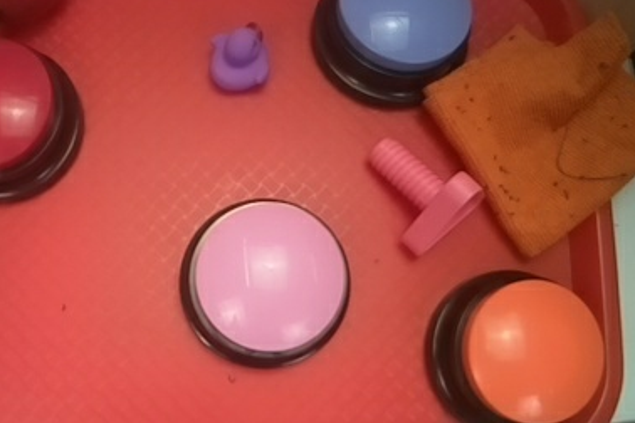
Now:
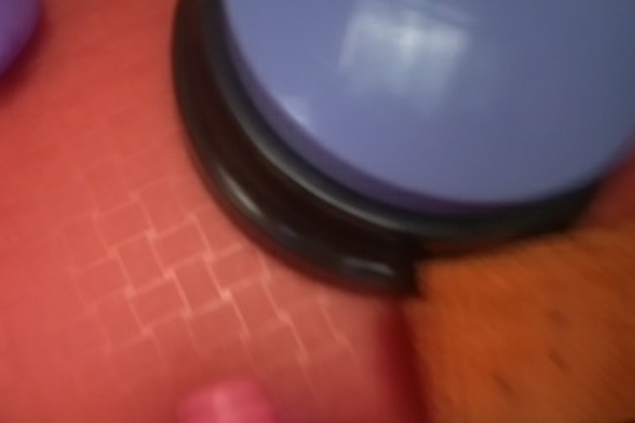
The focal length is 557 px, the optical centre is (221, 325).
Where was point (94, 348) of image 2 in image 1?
[325, 175]
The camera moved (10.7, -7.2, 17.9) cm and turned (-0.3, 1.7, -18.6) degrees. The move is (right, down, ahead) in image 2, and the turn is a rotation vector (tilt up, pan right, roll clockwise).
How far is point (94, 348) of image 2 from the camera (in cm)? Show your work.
Same point in image 1: (325, 175)
Lens distortion: small
Without the rotation = (325, 175) rotated by (0.3, -1.7, 18.6) degrees = (351, 211)
Disparity in x = 351 − 94 = 257 px
Pixels from centre = 351 − 221 = 130 px
Depth = (focal length × move right − pixels from centre × move ahead) ÷ disparity = (557 × 10.7 − 130 × 17.9) ÷ 257 = (5959.9 − 2327) ÷ 257 = 3632.9 ÷ 257 = 14.1 cm
